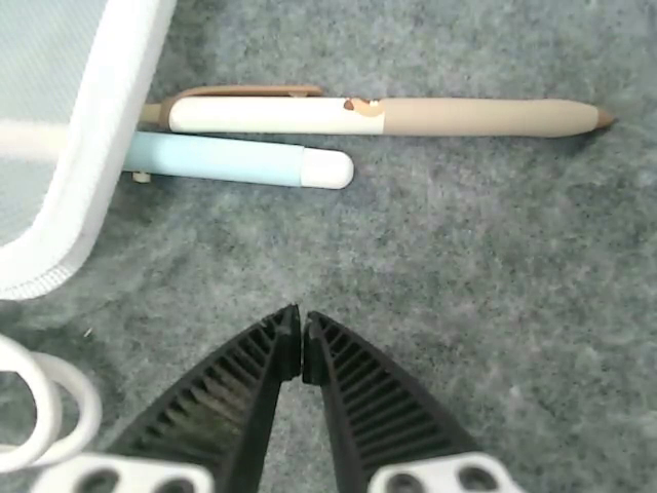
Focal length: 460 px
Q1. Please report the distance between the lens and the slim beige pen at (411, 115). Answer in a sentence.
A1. Along the camera's viewing axis, the slim beige pen at (411, 115) is 136 mm out.

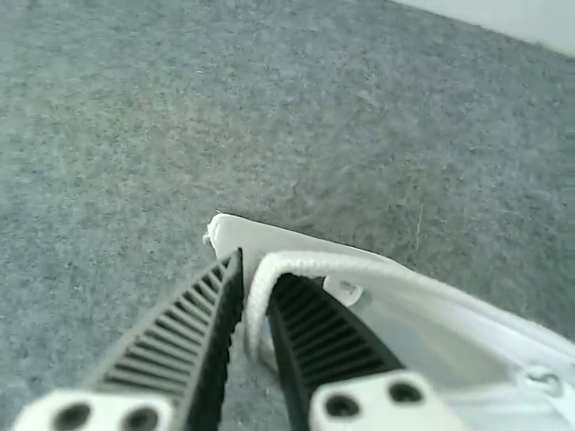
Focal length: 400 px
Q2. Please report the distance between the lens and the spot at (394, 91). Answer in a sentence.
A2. Along the camera's viewing axis, the spot at (394, 91) is 389 mm out.

